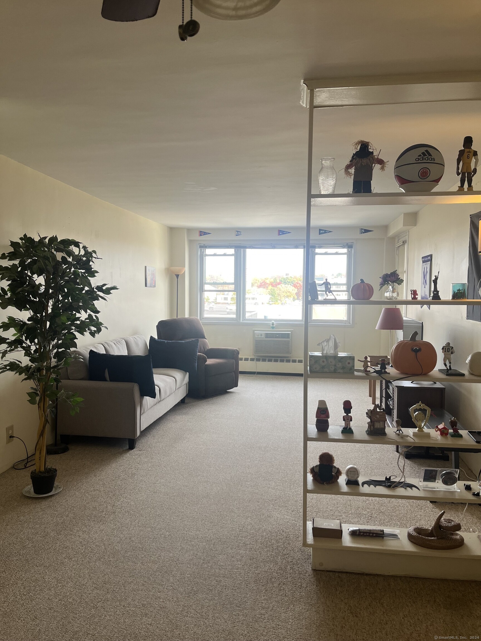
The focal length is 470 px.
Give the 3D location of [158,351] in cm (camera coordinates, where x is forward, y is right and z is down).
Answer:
(596, -104, 40)

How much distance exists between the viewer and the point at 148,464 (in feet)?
12.8

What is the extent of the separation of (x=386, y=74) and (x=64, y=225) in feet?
11.0

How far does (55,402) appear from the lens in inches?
135

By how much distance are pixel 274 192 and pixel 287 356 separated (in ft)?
11.9

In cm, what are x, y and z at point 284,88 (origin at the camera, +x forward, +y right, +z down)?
(242, 23, -120)

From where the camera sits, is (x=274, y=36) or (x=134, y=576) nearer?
(x=274, y=36)

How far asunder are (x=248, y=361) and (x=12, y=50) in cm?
650

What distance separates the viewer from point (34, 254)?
10.2 feet

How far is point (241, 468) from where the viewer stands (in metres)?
3.82

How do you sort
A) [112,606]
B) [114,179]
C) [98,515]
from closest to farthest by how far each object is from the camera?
[112,606]
[98,515]
[114,179]

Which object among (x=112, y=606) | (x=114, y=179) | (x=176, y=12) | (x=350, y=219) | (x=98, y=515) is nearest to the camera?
(x=176, y=12)

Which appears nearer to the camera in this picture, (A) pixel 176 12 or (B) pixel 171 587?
(A) pixel 176 12

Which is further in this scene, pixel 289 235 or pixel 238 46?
pixel 289 235

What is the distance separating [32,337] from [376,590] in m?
2.55

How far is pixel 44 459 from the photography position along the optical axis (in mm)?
3336

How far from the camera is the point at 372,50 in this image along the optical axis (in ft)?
6.65

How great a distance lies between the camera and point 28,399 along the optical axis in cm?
370

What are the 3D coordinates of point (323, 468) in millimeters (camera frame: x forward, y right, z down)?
(2510, 445, 794)

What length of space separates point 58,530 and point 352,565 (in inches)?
67.6

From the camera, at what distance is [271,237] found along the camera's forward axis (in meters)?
7.96

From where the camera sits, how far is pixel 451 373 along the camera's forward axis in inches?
96.6

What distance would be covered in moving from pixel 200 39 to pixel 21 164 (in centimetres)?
255
